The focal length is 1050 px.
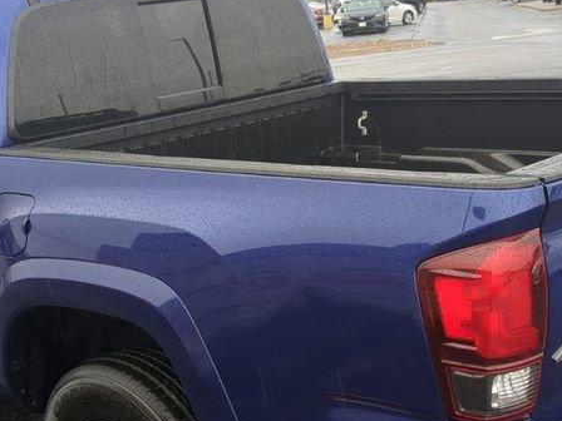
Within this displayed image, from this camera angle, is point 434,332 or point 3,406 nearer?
point 434,332

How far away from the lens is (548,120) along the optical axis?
4.23 m

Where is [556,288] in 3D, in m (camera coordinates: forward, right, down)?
(2.32, 0.60, 0.17)

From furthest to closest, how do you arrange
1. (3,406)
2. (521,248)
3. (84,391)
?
(3,406) → (84,391) → (521,248)

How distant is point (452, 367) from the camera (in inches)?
90.0

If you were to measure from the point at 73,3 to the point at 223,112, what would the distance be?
73cm

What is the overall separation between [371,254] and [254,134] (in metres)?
2.02

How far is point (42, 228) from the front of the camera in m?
3.07

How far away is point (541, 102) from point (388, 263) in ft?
7.08

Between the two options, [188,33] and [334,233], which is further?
[188,33]

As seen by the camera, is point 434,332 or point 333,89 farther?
point 333,89

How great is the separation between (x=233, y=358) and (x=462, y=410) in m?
0.60

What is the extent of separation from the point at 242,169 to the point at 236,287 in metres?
0.30

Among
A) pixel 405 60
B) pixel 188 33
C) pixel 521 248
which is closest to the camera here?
pixel 521 248

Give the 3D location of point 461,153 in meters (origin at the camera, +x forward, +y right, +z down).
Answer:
(4.49, 0.75, -0.23)

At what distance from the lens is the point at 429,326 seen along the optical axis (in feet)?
7.52

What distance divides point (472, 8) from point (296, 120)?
63.3 meters

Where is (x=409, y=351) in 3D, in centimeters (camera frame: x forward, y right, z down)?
(232, 28, 31)

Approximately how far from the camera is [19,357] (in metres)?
3.37

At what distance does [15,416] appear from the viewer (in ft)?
16.0

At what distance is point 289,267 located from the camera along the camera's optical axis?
2472 mm

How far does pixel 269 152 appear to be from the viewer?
14.4 feet

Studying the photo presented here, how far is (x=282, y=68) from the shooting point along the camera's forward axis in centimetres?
452
